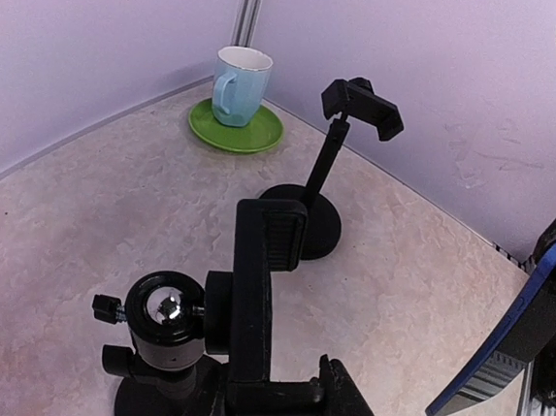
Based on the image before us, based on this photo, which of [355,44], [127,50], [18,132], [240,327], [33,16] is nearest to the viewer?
[240,327]

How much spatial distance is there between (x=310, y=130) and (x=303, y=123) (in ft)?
0.073

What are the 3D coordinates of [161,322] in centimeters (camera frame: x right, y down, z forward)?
(-3.8, 3.8, 10.4)

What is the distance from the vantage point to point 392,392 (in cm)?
30.3

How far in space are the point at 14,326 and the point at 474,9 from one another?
71.6 centimetres

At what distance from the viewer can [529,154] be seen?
472 mm

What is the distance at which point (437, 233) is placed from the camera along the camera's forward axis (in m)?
0.492

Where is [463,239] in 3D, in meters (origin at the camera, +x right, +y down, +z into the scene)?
(0.301, 0.050, 0.502)

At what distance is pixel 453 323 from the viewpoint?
38.2 cm

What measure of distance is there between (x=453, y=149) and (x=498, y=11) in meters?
0.258

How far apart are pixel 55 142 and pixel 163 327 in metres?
0.466

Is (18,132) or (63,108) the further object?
(63,108)

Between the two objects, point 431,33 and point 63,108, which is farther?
point 431,33

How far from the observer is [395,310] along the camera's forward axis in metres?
0.376

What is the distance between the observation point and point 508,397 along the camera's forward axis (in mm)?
318

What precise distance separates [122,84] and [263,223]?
49.5 centimetres

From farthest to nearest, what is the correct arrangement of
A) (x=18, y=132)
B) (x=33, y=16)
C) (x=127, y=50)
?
(x=127, y=50) > (x=18, y=132) > (x=33, y=16)

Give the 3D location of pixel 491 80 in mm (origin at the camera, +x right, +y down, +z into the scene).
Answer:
(346, -205, 455)

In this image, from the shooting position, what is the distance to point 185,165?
45.1 cm

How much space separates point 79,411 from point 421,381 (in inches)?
13.26

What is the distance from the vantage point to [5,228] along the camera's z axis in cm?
30.4

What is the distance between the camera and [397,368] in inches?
12.73

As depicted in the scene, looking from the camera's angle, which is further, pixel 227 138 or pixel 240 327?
pixel 227 138
